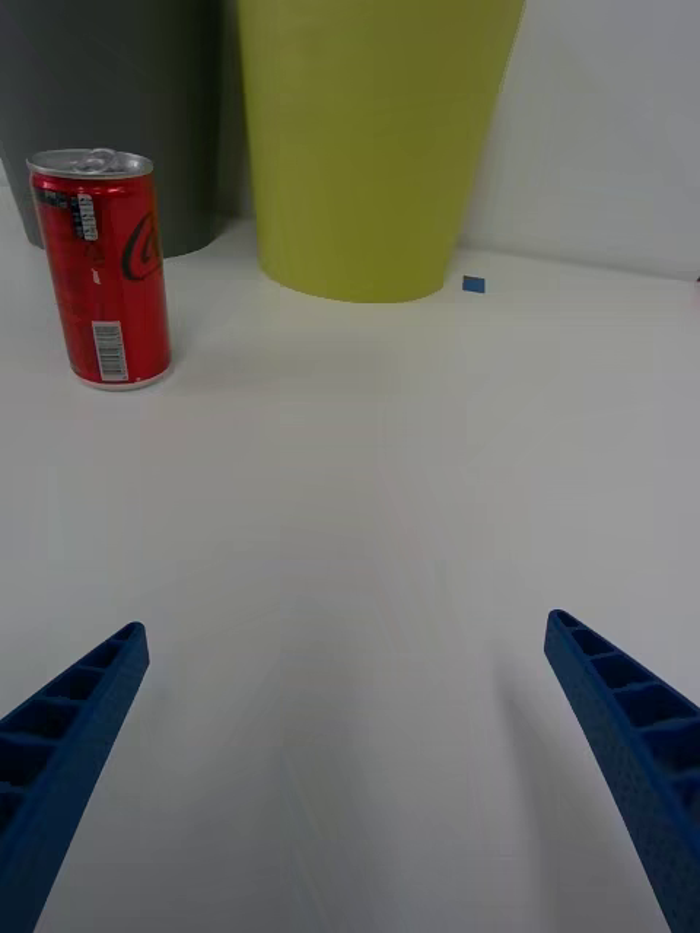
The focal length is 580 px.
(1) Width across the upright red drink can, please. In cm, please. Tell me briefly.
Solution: Probably around 5.1 cm.
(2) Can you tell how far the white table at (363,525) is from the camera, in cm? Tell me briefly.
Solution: Estimated at 23.9 cm.
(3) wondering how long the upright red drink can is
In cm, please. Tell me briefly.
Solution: close to 11.2 cm
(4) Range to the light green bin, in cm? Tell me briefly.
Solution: Depth: 35.2 cm.
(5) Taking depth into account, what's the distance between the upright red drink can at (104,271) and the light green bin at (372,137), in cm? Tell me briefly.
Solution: roughly 19.7 cm
